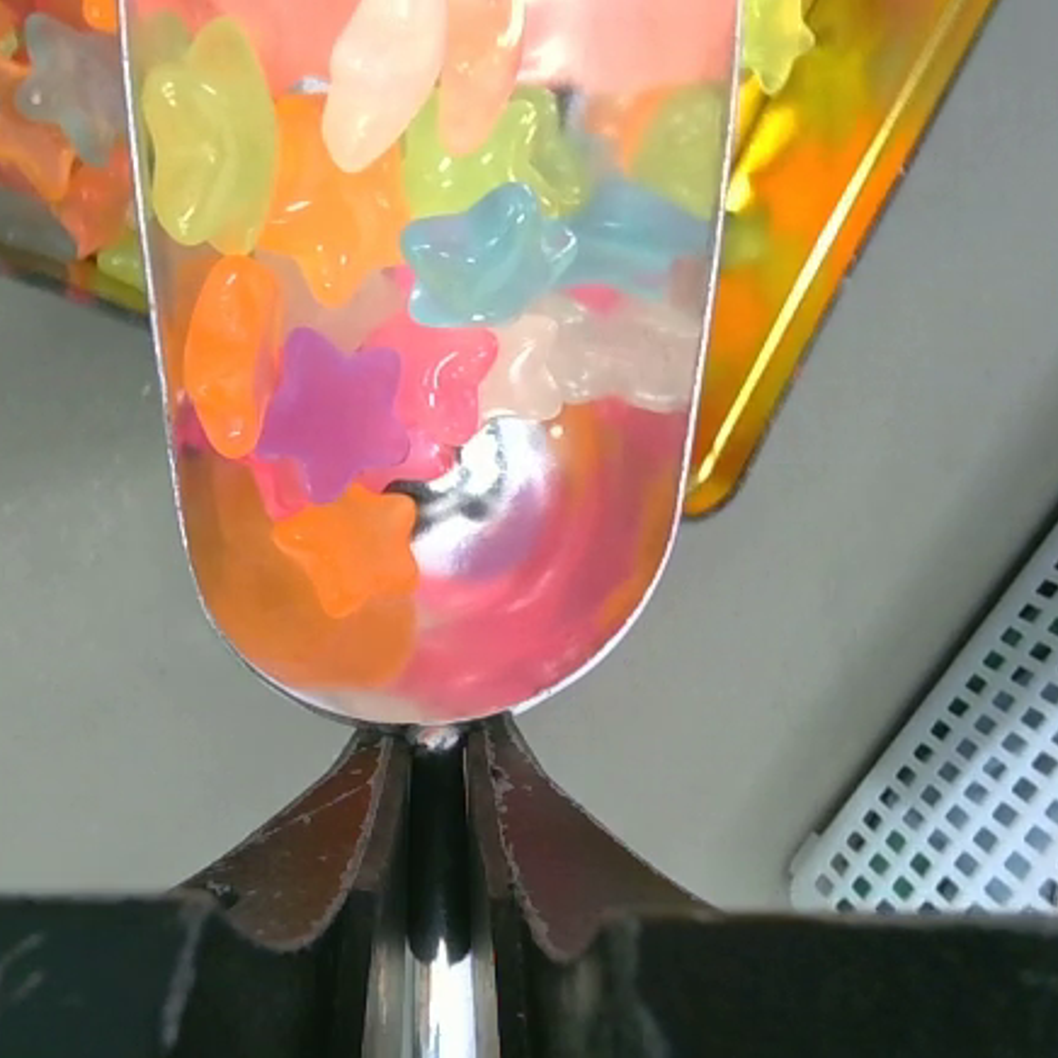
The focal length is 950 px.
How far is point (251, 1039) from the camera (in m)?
0.049
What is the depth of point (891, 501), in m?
0.310
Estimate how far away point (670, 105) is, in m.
0.100
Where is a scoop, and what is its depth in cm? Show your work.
Position in the image: (433, 222)
Edges: (158, 361), (700, 361)
Apparent size = 700 - 158 = 542 px
Physical size ≈ 6.1 cm
Depth = focal length * physical size / apparent size = 950 * 6.1 / 542 = 10.7 cm
